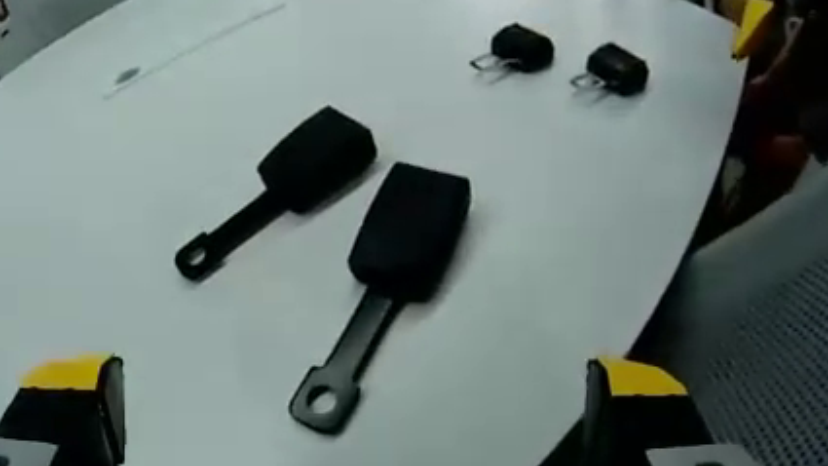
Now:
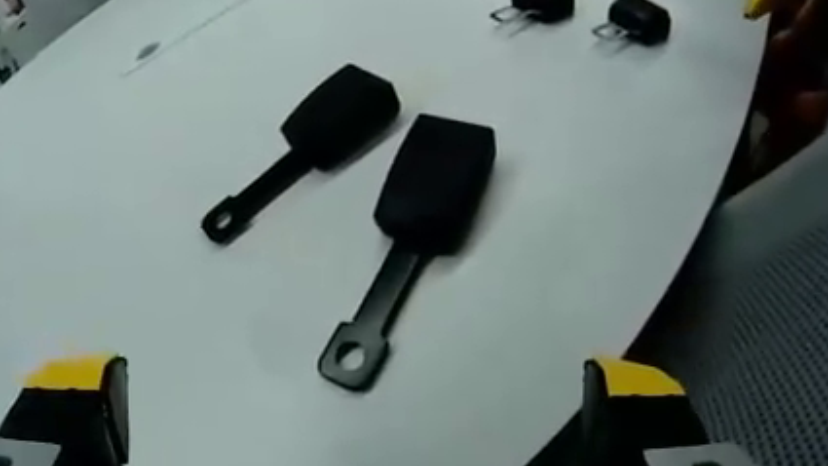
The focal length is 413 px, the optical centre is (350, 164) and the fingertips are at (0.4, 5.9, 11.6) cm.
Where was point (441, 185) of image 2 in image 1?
[416, 234]
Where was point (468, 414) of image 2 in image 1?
[439, 458]
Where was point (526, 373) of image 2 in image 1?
[498, 419]
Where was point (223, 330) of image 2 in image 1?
[194, 367]
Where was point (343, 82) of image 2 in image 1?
[321, 126]
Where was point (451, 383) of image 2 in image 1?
[422, 428]
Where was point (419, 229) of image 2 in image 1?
[393, 275]
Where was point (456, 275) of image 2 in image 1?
[429, 322]
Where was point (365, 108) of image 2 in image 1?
[342, 153]
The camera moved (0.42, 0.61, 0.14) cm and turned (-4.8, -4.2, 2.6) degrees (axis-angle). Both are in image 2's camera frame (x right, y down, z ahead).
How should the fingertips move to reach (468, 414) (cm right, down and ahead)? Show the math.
Same point in image 1: (439, 458)
Lens distortion: noticeable, but triangulation still works here
Corrected for the turn = (439, 458) rotated by (4.8, 4.2, -2.6) degrees = (478, 409)
Shift in x = 478 - 468 = 10 px
Pixels from centre = 478 - 350 = 128 px
Depth = (focal length · move right - pixels from centre · move ahead) / shift = (413 · 0.42 - 128 · 0.14) / 10 = (173.46 - 17.92) / 10 = 155.54 / 10 = 15.6 cm
Right of the camera ≈ 5.3 cm
Down from the camera ≈ 11.2 cm
Offset = (right, down, depth) - fingertips = (5.3, 11.2, 15.6) - (0.4, 5.9, 11.6) = (4.9, 5.3, 4.0) cm
Between the fingers? no
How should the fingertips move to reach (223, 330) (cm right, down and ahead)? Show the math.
Same point in image 1: (194, 367)
Lens distortion: too large to triangulate
Estimated depth ≈ 21.4 cm
Right of the camera ≈ -7.2 cm
Down from the camera ≈ 9.4 cm
Offset = (right, down, depth) - fingertips = (-7.2, 9.4, 21.4) - (0.4, 5.9, 11.6) = (-7.6, 3.5, 9.8) cm
Between the fingers? no
